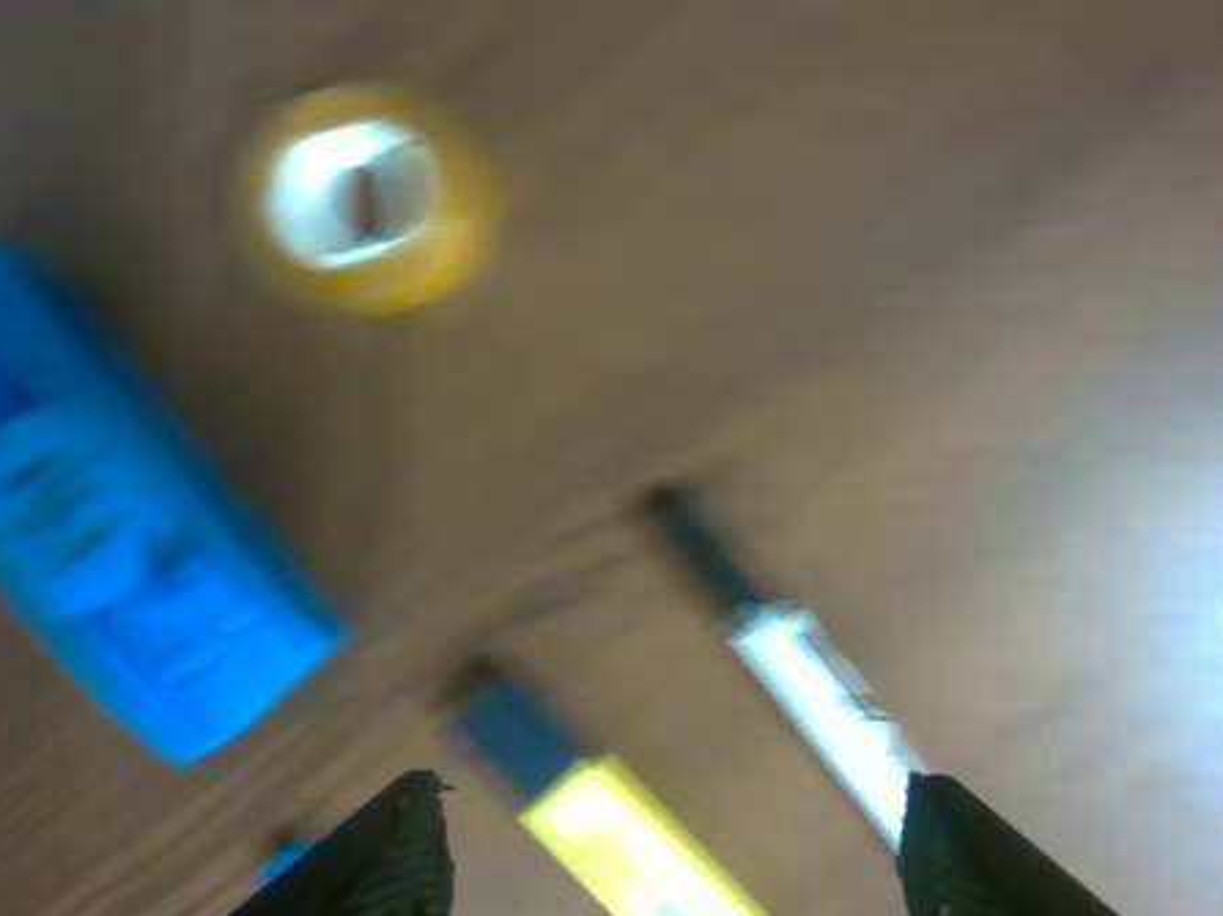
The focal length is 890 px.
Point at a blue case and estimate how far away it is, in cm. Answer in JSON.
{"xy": [34, 440], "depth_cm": 23.2}
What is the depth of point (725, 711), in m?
0.247
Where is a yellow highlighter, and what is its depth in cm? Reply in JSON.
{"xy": [593, 818], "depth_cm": 23.7}
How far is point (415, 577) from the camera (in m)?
0.253
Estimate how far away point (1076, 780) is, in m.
0.238
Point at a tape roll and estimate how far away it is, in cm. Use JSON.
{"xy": [368, 209], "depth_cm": 24.3}
